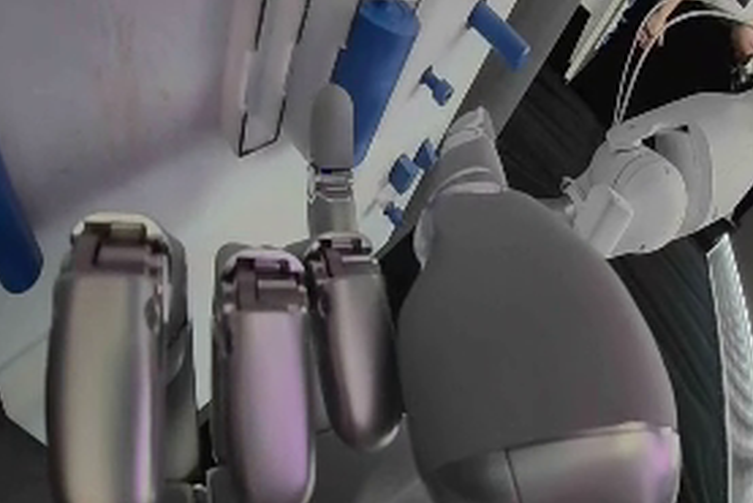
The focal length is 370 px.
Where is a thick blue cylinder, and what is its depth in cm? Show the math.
Position in the image: (485, 20)
Endpoints: (474, 10), (524, 60)
Size in the image = sqrt((524 - 474)**2 + (60 - 10)**2) = 71 px
True size ~ 4.2 cm
Depth = focal length * true size / size in the image = 370 * 4.2 / 71 = 21.9 cm
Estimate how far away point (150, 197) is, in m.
0.115
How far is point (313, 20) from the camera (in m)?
0.116
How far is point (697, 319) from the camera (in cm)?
165.9
